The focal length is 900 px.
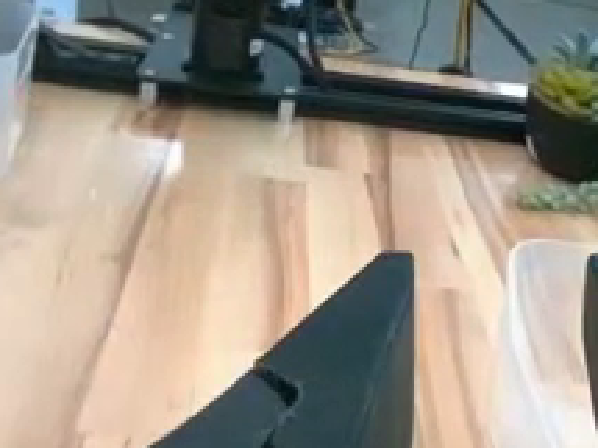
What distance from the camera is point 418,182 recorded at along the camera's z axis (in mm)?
621

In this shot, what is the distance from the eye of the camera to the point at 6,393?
37.1 centimetres

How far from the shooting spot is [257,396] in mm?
72

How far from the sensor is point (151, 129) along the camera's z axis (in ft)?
2.076

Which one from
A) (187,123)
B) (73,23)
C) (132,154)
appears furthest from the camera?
(73,23)

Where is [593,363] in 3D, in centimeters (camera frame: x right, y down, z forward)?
(3.4, 1.6, 10.0)

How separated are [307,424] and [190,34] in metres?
0.711

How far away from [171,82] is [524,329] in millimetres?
388

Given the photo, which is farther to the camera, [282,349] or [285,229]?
[285,229]

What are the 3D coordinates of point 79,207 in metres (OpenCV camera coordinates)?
(-0.119, -0.011, 0.519)

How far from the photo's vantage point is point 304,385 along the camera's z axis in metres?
0.073

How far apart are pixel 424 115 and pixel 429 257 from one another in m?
0.223

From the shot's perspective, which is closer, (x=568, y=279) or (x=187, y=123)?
(x=568, y=279)

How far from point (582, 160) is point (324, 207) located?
0.209 m

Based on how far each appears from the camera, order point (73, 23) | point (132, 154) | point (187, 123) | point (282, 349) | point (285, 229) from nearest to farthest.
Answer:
point (282, 349)
point (285, 229)
point (132, 154)
point (187, 123)
point (73, 23)

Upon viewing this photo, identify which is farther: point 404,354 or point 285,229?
point 285,229

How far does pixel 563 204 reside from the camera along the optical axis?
0.613m

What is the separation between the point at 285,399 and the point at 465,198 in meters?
0.545

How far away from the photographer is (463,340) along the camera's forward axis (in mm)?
448

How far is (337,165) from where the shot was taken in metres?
0.625

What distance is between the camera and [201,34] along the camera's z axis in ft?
2.304

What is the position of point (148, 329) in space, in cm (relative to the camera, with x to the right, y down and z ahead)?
(-6.5, 4.6, 42.1)

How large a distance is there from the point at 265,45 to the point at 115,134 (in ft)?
0.674
